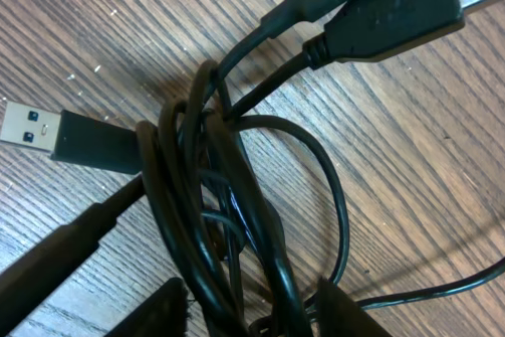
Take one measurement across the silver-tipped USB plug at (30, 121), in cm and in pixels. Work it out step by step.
Physical span ~ 1.1 cm
Edge pixels: (26, 145), (34, 107)
Span in the image = sqrt((34 - 26)**2 + (145 - 107)**2) = 39 px
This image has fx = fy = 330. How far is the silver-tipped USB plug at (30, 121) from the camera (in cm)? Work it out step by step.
Distance = focal length * physical span / span in the image = 330 * 1.1 / 39 = 9.3 cm
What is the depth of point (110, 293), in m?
0.15
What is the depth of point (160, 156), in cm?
7.7
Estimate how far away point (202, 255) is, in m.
0.07
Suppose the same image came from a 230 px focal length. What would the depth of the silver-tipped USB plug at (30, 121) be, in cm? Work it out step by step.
Distance = focal length * physical span / span in the image = 230 * 1.1 / 39 = 6.5 cm
